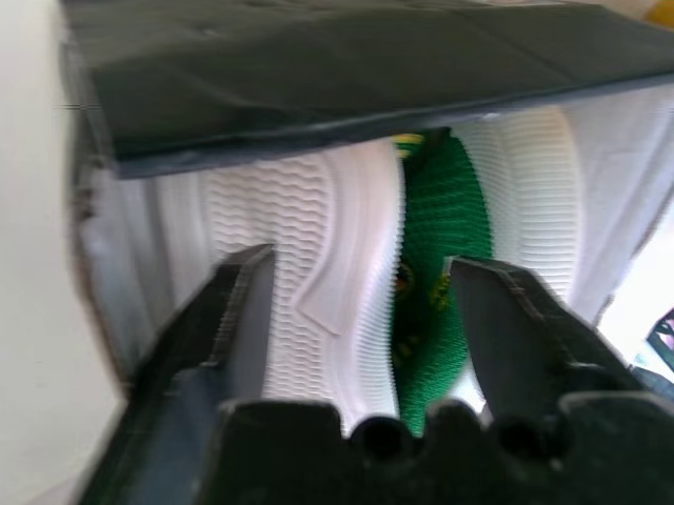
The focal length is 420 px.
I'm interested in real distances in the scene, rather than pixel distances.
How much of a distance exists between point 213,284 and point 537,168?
3.94 inches

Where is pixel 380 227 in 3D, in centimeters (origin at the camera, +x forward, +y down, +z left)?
(10.7, -0.6, -1.3)

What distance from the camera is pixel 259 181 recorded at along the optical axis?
102mm

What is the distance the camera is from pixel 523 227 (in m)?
0.131

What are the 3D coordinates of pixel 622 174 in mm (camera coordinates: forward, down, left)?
(123, -23, -87)

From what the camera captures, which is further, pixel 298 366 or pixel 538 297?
pixel 298 366

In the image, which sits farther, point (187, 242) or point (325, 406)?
point (187, 242)

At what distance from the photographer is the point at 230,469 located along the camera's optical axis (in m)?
0.049

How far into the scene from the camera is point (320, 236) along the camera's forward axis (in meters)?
0.108

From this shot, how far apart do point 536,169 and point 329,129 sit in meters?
0.086

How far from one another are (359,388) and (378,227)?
56 millimetres

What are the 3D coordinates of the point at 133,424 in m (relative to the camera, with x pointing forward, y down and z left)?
(0.063, 0.026, 0.030)

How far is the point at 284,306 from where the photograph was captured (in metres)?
0.118

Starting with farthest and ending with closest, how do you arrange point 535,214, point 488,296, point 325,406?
point 535,214 > point 488,296 > point 325,406

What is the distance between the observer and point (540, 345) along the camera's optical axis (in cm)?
6.9

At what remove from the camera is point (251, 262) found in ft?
0.321

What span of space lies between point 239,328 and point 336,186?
0.047m

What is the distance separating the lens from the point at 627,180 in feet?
0.406

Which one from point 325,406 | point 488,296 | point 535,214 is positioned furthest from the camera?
point 535,214

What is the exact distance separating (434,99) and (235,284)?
53 mm

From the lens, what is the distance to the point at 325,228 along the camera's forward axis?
0.351ft

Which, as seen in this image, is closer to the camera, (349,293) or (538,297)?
(538,297)
